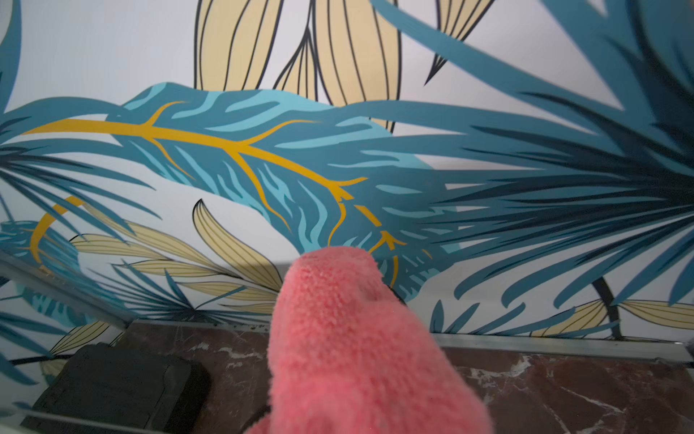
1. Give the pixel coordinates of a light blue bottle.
No light blue bottle in view.
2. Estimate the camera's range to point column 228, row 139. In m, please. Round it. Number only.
0.24
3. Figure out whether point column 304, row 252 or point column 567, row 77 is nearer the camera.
point column 567, row 77
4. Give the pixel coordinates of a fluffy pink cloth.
column 357, row 357
